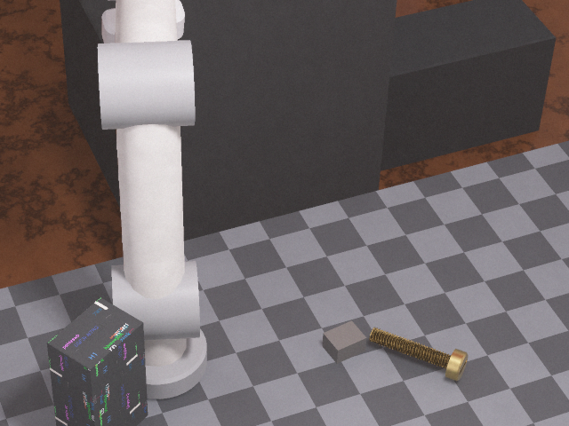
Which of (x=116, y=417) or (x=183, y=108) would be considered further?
(x=116, y=417)

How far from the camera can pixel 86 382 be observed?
1683 millimetres

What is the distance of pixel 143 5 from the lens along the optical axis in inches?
68.29

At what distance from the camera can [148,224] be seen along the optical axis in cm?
170.9

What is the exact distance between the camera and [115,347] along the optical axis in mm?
1687

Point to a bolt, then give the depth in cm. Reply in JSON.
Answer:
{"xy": [423, 352], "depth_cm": 188.5}

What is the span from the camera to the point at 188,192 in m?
2.788

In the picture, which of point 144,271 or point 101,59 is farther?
point 144,271

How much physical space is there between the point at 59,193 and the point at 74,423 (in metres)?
1.562

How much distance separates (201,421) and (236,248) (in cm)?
30.3

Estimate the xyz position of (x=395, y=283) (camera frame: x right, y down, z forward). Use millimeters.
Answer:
(147, 94, 2006)

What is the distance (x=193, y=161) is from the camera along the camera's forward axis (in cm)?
274.3

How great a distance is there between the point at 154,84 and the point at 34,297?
476mm

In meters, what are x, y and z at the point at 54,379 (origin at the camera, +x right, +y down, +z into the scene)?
(-0.262, 0.190, 1.726)

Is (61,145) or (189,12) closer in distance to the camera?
(189,12)

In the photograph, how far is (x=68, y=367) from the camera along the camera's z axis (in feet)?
5.548

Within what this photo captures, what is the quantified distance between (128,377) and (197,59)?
3.152 feet

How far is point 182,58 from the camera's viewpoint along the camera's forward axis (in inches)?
63.54
